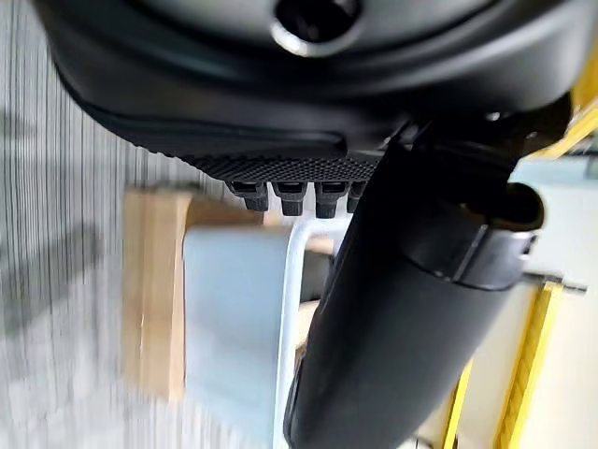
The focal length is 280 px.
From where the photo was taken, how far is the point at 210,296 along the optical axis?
1.920 feet

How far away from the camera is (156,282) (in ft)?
2.06

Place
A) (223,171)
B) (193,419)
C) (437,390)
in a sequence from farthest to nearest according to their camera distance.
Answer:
(193,419)
(223,171)
(437,390)

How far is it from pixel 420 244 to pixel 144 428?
3.365 ft

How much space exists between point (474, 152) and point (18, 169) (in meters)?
0.71

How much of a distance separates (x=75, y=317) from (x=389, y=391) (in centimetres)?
76.0

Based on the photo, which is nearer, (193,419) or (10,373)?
(10,373)

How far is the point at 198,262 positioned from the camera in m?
0.59

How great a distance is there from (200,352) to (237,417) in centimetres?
15.6

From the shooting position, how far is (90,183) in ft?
1.94

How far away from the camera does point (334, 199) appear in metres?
0.15

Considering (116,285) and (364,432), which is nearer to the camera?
(364,432)

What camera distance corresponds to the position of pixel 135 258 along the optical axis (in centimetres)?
65.3

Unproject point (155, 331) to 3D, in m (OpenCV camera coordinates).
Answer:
(-0.353, 0.215, 0.642)

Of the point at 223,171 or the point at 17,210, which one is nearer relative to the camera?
the point at 223,171

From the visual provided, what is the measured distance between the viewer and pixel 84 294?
609 mm

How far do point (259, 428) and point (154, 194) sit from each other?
0.53m

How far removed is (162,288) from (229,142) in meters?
0.66

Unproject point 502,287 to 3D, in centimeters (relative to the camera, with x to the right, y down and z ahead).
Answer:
(3.4, 0.9, 5.1)

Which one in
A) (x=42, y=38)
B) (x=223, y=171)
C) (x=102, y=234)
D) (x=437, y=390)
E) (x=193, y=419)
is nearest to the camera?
(x=437, y=390)

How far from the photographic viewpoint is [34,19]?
1.557 feet

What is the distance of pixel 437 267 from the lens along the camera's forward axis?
0.05 m

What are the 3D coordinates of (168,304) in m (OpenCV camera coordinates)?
(-0.311, 0.148, 0.618)
